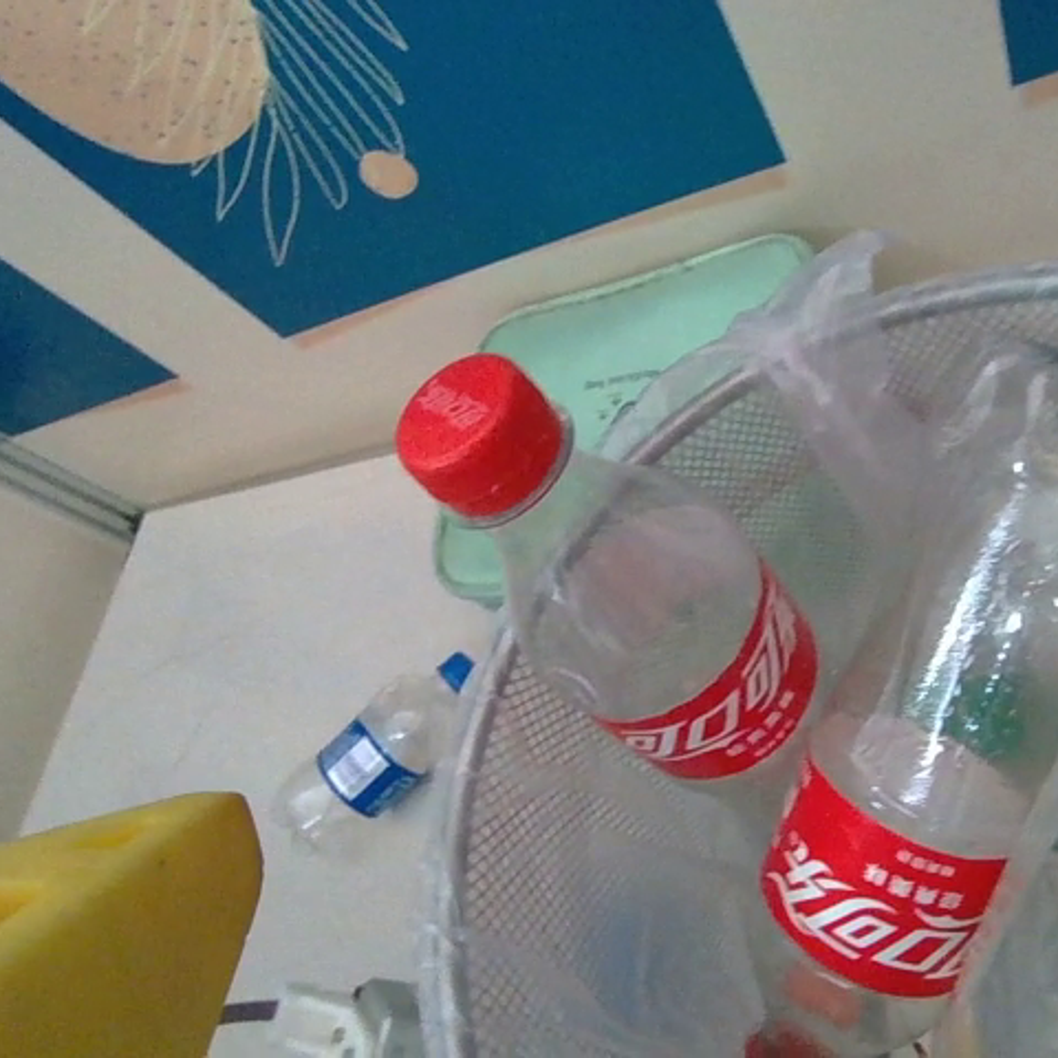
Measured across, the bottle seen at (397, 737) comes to 5.8 centimetres.
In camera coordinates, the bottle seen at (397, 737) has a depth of 55.9 centimetres.
